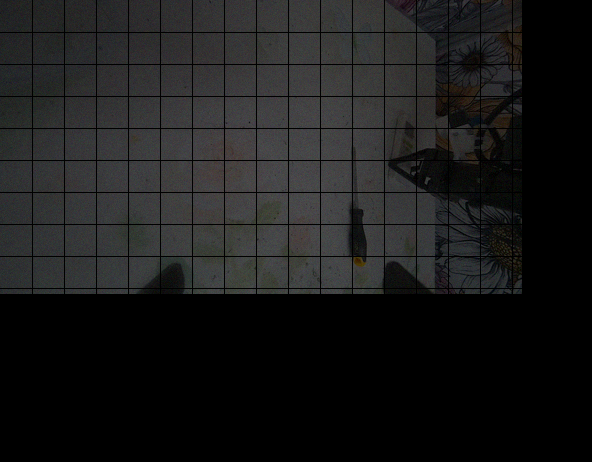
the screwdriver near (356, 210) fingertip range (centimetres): 29
